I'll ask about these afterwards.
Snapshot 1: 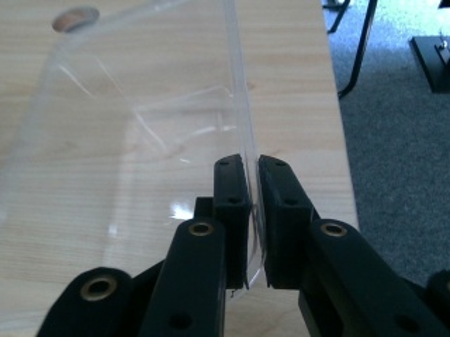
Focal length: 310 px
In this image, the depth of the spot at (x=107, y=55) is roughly 27.5cm.
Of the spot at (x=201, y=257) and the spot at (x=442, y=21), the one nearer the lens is the spot at (x=201, y=257).
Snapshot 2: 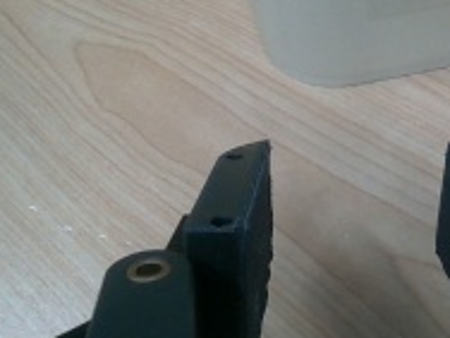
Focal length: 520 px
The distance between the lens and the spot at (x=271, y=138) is 14.7cm.
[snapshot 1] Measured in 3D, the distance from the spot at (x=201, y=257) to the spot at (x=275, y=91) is 19.1cm.
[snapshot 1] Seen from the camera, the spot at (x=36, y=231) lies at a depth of 18.0cm.
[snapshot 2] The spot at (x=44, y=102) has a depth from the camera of 17.6cm.
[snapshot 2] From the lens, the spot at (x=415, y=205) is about 12.5cm away.
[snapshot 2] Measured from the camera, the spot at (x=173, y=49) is 17.5cm away.
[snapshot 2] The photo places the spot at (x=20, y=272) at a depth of 14.5cm.
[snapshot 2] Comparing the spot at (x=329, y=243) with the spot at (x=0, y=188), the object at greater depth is the spot at (x=0, y=188).
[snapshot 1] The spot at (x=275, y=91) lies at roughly 23.3cm from the camera.
